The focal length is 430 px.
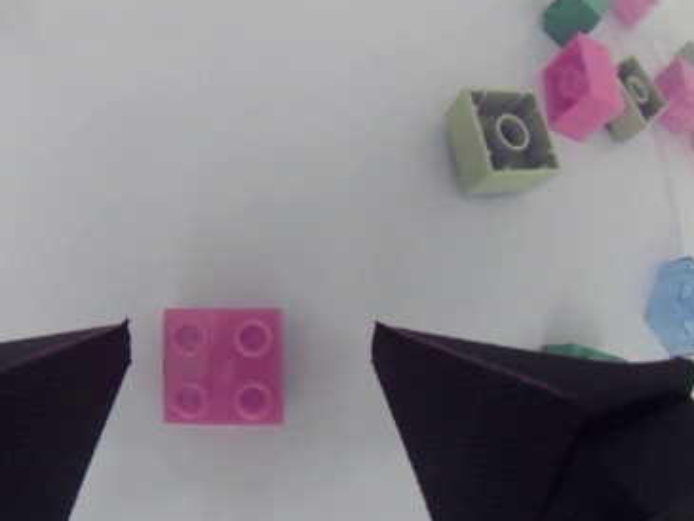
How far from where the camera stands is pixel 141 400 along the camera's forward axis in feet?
0.38

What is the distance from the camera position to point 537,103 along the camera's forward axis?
13.7 cm

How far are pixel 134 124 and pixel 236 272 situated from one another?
0.211ft

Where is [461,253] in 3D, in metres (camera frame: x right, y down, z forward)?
(0.039, -0.002, 0.145)

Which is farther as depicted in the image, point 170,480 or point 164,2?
point 164,2

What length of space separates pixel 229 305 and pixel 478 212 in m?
0.09

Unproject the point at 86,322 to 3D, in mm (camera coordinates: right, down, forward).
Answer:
(-80, 21, 116)

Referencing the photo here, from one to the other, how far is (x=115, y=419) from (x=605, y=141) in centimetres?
22.6

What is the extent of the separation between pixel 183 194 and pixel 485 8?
0.16 metres

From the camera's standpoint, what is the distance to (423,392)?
0.09 meters

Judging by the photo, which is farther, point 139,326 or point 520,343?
point 520,343

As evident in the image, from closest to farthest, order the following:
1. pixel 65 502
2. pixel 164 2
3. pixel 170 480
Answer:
1. pixel 65 502
2. pixel 170 480
3. pixel 164 2

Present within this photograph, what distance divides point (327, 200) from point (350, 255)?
0.063 feet

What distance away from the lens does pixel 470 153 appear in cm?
13.6

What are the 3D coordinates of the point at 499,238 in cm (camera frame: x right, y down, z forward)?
(5.5, -0.7, 15.0)

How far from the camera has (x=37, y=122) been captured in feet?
0.41

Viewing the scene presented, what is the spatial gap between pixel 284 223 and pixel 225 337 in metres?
0.04

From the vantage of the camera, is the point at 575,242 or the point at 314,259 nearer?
the point at 314,259

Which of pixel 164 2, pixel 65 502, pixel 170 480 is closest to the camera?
pixel 65 502

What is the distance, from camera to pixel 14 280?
0.369ft

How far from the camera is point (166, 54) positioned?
13.8 cm

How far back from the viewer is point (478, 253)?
0.481 feet

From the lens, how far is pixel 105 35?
0.443ft
